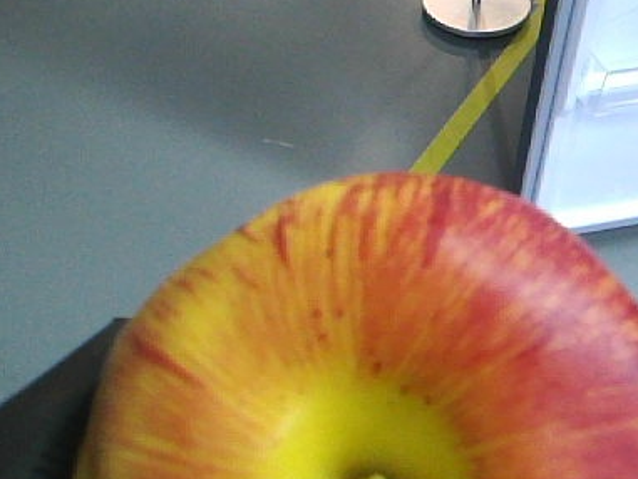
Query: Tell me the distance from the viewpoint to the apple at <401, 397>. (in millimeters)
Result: 88
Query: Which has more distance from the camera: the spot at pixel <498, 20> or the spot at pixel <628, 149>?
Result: spot at pixel <498, 20>
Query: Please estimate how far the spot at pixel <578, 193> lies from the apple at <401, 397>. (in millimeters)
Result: 1386
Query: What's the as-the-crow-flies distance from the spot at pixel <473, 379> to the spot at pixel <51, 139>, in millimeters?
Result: 1822
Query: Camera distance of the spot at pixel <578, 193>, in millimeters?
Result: 1399
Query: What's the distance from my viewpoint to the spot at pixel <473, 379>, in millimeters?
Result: 85
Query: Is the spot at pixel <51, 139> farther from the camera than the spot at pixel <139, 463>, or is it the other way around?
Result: spot at pixel <51, 139>
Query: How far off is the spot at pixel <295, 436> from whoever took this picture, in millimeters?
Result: 88
